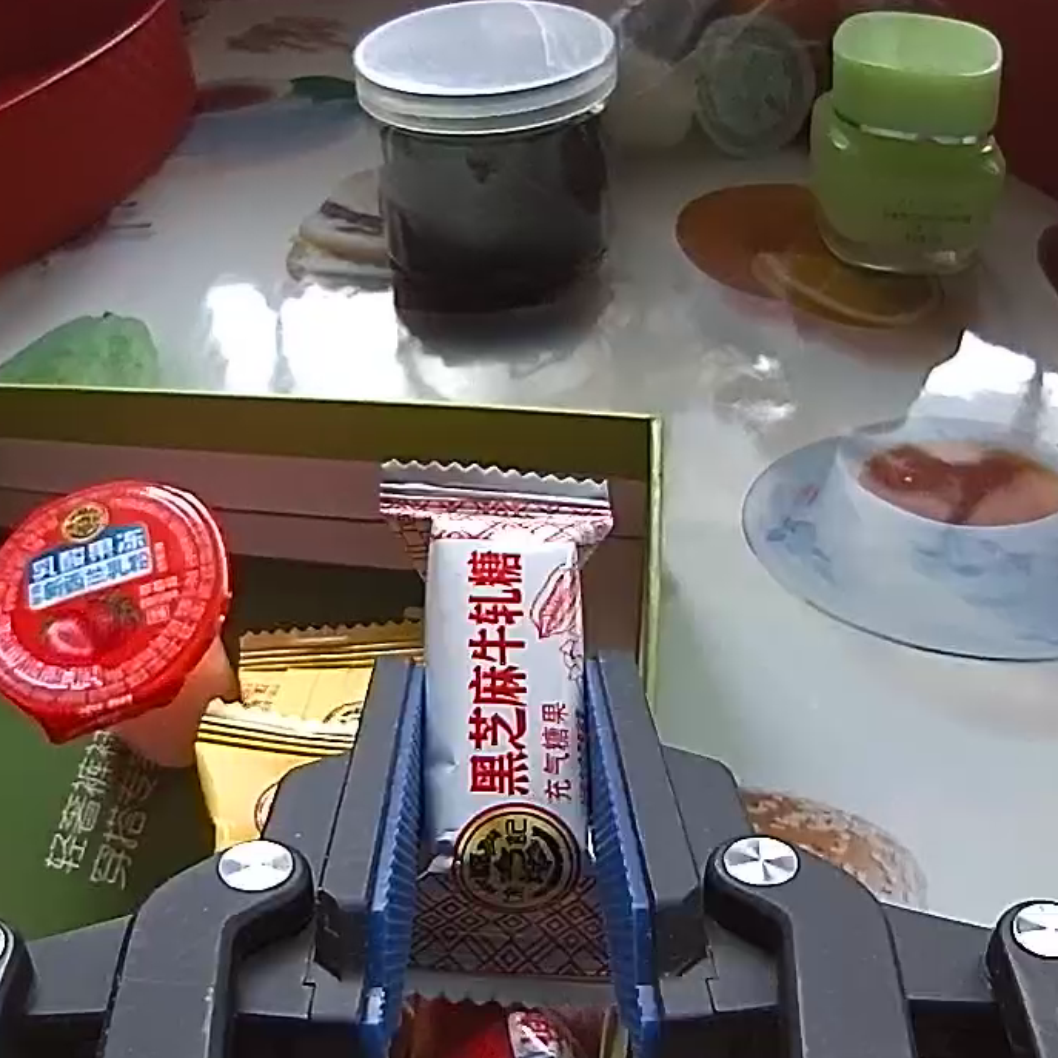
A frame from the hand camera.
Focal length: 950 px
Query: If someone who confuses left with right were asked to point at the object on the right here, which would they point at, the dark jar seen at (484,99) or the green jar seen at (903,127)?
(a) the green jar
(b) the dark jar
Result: b
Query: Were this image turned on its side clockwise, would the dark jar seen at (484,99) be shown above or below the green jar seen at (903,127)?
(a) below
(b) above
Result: b
